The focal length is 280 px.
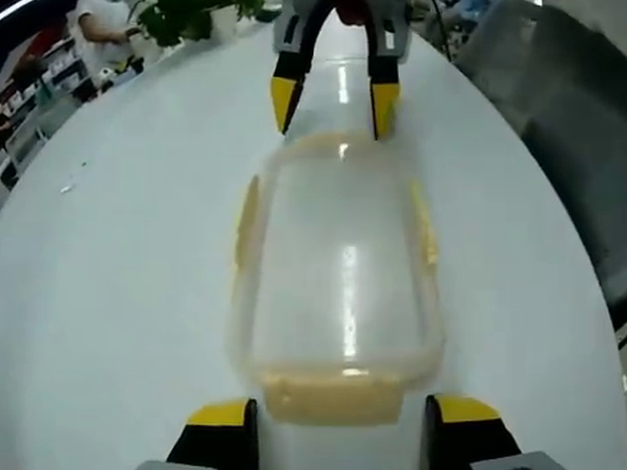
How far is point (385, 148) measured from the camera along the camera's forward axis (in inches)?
8.92

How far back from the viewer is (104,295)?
17.5cm

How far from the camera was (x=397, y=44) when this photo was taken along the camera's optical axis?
17.3 centimetres

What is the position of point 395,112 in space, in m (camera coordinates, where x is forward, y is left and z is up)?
(0.265, -0.081, 0.130)

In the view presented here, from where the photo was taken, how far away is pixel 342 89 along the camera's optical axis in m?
0.310

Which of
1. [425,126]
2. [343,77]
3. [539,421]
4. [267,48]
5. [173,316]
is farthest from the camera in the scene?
[267,48]

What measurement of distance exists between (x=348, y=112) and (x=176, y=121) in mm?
231

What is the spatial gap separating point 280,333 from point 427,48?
563 mm

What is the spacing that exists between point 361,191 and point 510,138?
18.8 centimetres

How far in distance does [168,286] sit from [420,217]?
174 millimetres

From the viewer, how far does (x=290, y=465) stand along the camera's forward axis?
0.100 metres

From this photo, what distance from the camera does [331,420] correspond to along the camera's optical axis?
0.111m

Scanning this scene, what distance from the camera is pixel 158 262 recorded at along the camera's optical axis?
0.184 meters

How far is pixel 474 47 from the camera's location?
335mm

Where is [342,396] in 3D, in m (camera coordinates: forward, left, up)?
(0.115, -0.012, -0.074)

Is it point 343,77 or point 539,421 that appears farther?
point 343,77

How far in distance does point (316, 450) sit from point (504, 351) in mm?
111

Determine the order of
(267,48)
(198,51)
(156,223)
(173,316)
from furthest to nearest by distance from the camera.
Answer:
1. (198,51)
2. (267,48)
3. (156,223)
4. (173,316)

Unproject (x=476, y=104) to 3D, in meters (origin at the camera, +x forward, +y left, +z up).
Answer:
(0.277, -0.191, 0.168)

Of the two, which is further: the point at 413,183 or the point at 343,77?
the point at 343,77

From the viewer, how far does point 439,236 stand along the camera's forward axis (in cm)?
16.7

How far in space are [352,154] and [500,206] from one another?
0.124 m

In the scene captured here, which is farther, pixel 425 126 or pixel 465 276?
pixel 425 126
